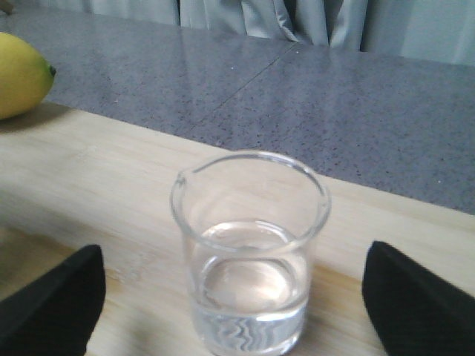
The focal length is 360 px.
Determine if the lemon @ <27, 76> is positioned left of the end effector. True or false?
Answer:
true
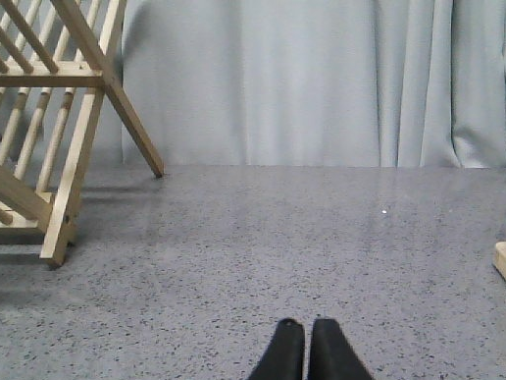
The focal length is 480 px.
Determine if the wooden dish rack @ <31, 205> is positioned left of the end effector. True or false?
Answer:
true
